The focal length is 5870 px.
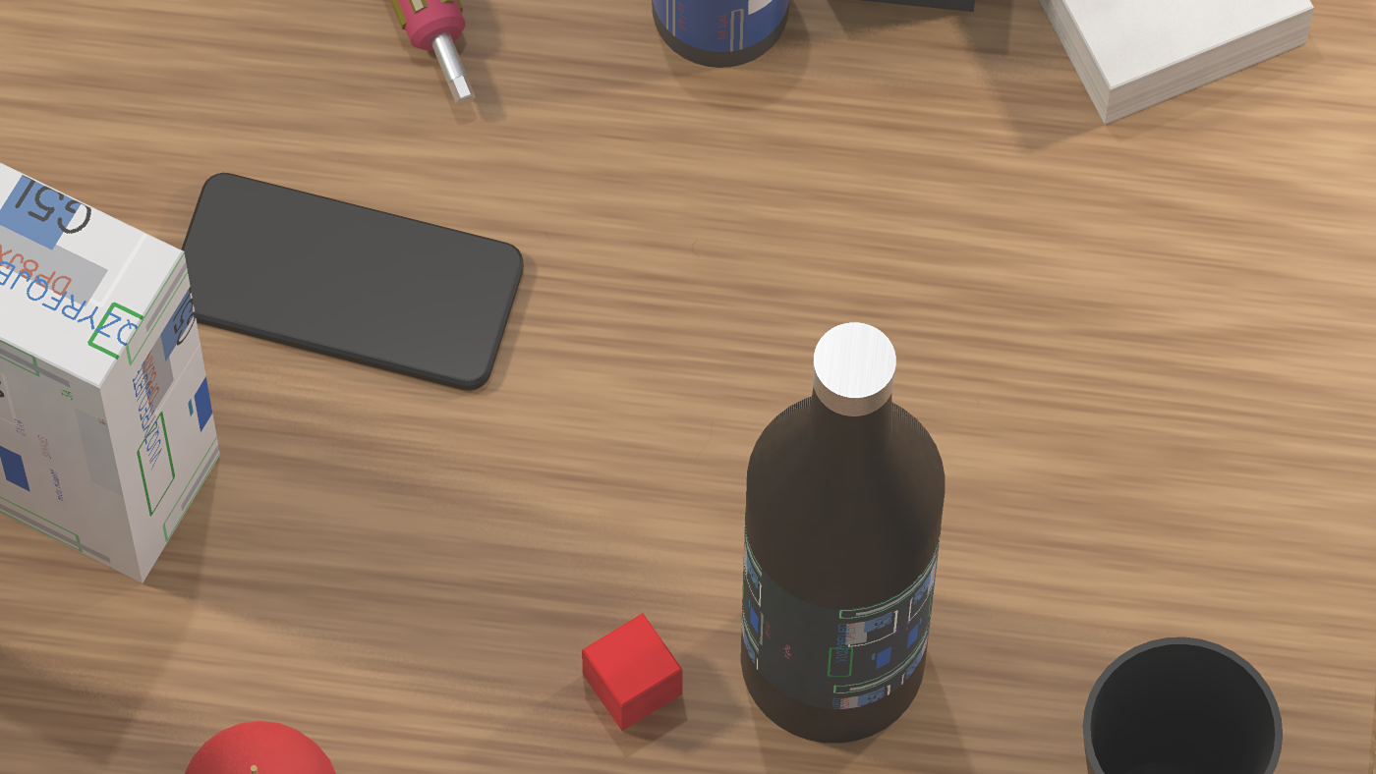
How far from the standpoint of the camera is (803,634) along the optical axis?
2.291m

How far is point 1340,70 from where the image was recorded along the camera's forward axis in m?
2.520

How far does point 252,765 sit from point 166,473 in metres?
0.137

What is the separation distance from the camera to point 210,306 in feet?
8.085

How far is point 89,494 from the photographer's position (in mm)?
2355

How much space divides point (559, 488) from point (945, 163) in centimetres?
22.2

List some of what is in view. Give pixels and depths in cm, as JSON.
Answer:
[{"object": "bottle", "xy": [840, 548], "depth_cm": 221.7}, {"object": "phone", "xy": [350, 281], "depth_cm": 246.9}]

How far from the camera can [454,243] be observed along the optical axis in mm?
2477

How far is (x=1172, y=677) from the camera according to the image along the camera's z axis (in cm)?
232.4

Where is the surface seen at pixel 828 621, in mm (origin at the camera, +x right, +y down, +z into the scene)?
(54, 91, 2272)

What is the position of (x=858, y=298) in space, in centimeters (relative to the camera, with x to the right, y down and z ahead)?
(7.2, -3.8, 247.6)

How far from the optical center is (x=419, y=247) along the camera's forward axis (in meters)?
2.476

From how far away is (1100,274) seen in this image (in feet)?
8.140

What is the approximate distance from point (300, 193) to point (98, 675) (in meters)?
0.229

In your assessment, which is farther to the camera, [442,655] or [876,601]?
[442,655]

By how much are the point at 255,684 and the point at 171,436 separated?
0.376ft
